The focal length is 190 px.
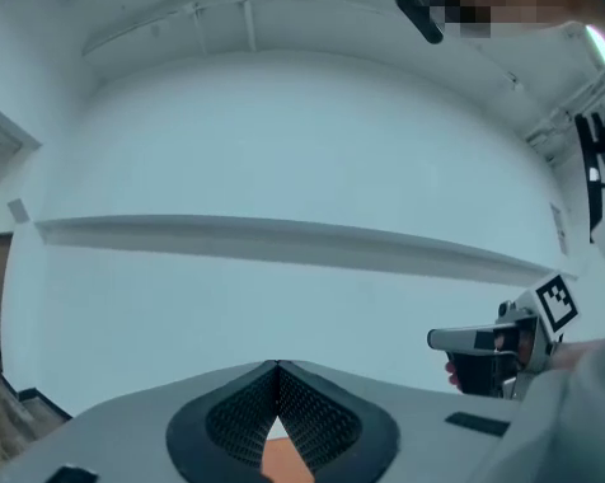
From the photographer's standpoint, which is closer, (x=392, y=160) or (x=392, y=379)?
(x=392, y=379)

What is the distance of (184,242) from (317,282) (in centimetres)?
74.4

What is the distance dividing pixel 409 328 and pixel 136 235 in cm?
166.0

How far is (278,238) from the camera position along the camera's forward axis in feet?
3.258

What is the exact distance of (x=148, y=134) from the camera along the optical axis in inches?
36.59

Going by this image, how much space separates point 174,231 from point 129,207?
28.5 cm

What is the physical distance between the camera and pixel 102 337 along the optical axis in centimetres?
68.6

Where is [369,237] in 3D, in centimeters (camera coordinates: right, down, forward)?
(34.5, -2.7, 98.8)

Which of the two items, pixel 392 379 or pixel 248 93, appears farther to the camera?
pixel 248 93

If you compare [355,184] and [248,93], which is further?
[248,93]

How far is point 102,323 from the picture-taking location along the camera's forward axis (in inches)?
28.05

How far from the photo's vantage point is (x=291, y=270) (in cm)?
95.2

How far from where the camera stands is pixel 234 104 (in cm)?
104.1

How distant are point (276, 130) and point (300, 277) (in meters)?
0.810

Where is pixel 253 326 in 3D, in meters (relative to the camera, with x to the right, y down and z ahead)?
(-0.232, 0.408, 0.846)

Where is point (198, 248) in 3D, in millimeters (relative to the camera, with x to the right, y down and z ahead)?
(-548, 27, 931)

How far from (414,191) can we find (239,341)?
119.7 cm

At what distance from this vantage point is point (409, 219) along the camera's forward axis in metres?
0.932

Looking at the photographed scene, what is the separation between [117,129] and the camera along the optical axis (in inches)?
36.65

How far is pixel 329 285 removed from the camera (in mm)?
950

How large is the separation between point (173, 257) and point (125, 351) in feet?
2.071
